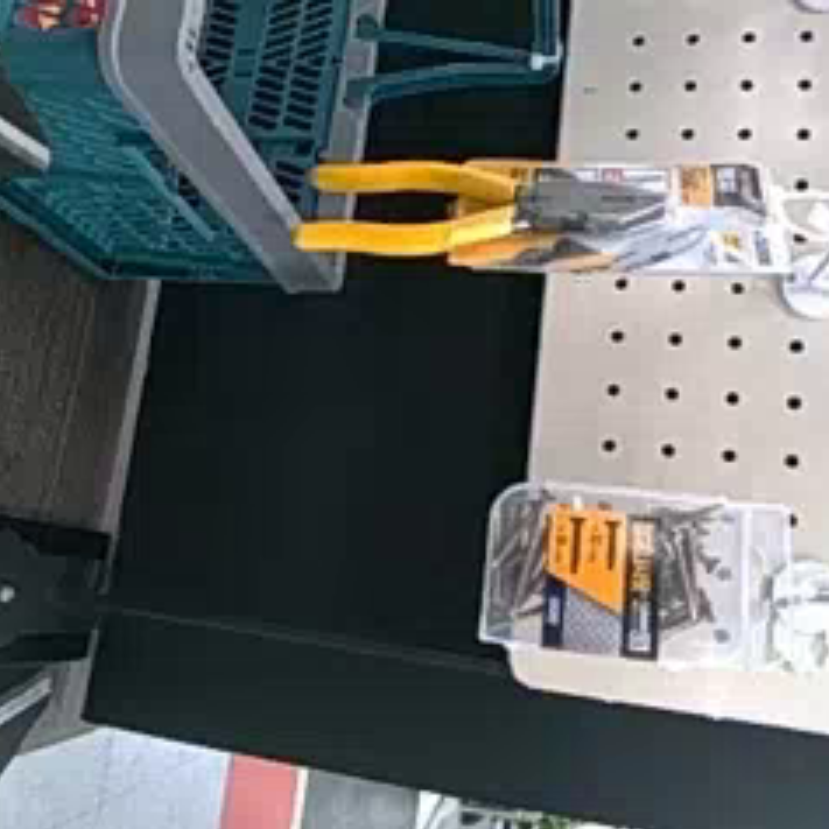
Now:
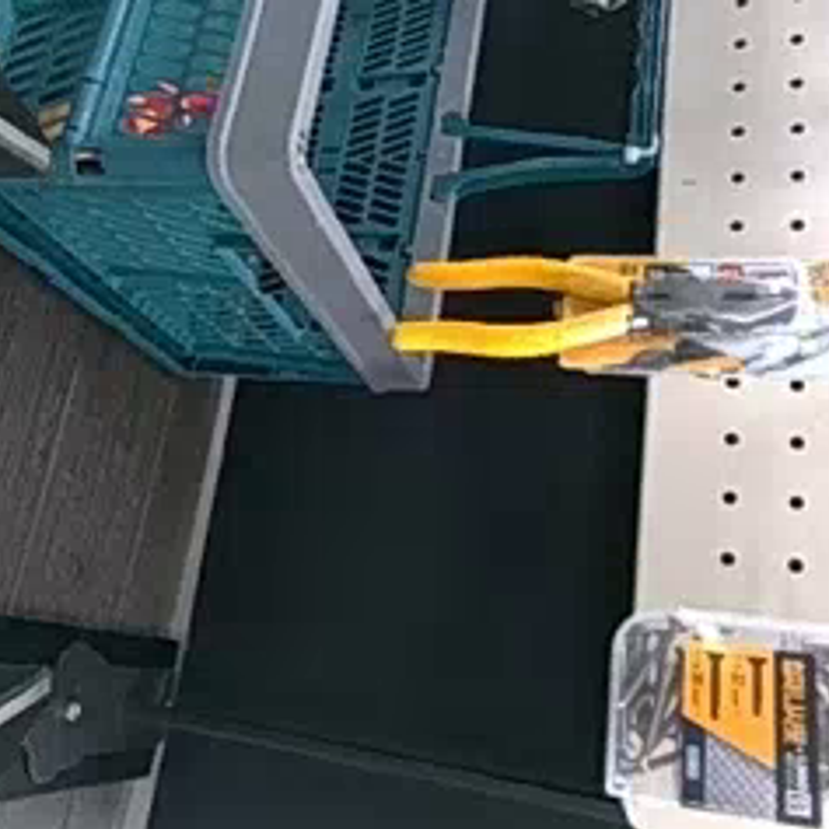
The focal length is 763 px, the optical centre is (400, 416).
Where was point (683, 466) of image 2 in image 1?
[573, 363]
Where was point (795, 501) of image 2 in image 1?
[671, 393]
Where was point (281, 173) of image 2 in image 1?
[171, 68]
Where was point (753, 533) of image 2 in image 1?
[633, 422]
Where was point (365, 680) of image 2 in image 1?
[286, 565]
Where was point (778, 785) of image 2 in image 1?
[624, 627]
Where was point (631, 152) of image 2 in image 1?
[536, 58]
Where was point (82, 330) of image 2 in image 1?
out of view
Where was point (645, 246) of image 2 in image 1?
[548, 152]
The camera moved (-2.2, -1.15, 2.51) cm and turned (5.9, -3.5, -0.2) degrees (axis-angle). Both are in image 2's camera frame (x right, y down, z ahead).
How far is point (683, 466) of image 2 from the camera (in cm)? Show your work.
Same point in image 1: (573, 363)
Lens distortion: small
Without the rotation = (573, 363) rotated by (-5.9, 3.5, 0.2) degrees = (622, 442)
Shift in x = 622 − 683 = -61 px
Pixels from centre = 622 − 400 = 222 px
Depth = (focal length × move right − pixels from centre × move ahead) ÷ shift = (763 × (-2.2) − 222 × 2.51) ÷ (-61) = (-1678.6 − 557.22) ÷ (-61) = -2235.82 ÷ (-61) = 36.7 cm
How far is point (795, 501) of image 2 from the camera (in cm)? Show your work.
Same point in image 1: (671, 393)
Lens distortion: small
Without the rotation = (671, 393) rotated by (-5.9, 3.5, 0.2) degrees = (725, 473)
Shift in x = 725 − 795 = -70 px
Pixels from centre = 725 − 400 = 325 px
Depth = (focal length × move right − pixels from centre × move ahead) ÷ shift = (763 × (-2.2) − 325 × 2.51) ÷ (-70) = (-1678.6 − 815.75) ÷ (-70) = -2494.35 ÷ (-70) = 35.6 cm
